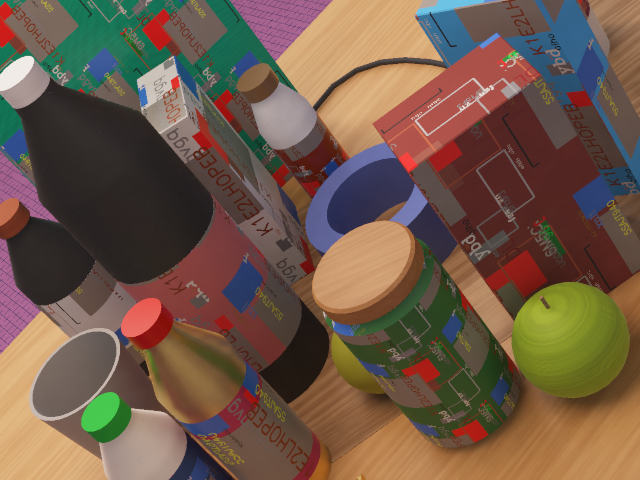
> How far is the bottle at (224, 399) to the box at (511, 177) (inches)? Number only.
8.8
> Based on this photo, what's the distance between point (618, 189) and point (139, 338) (inches)? Number only.
13.8
> Can you tell how far point (534, 249) is from the camera (inches)? Number only.
33.6
